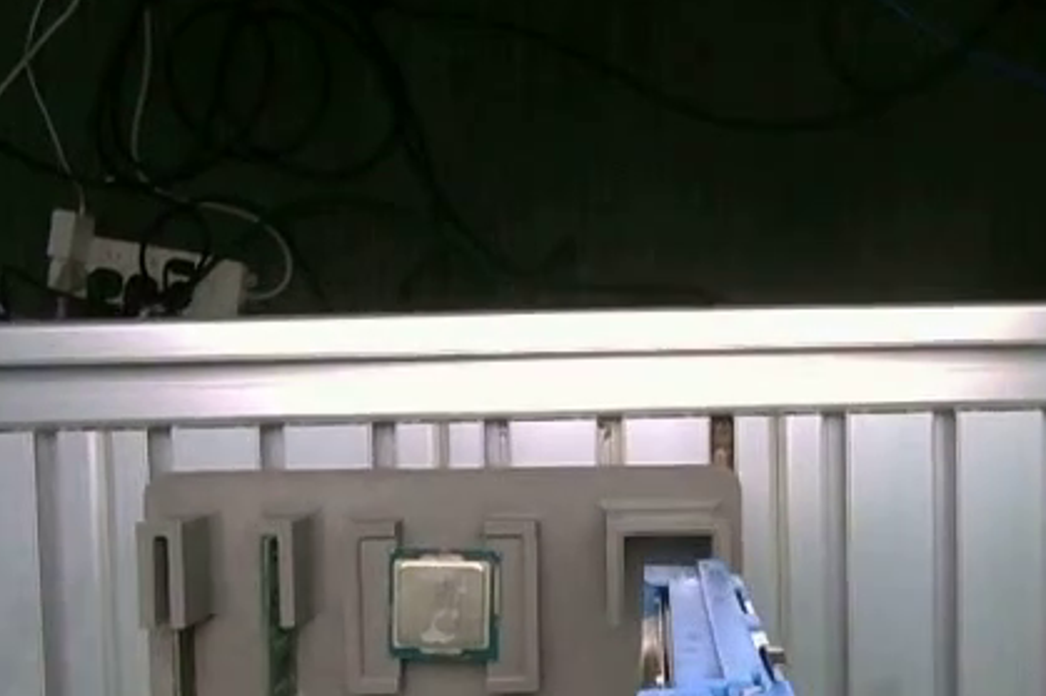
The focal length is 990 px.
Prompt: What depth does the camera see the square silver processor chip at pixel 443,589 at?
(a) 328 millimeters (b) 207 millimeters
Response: (a)

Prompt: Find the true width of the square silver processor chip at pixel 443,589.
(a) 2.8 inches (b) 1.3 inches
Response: (b)

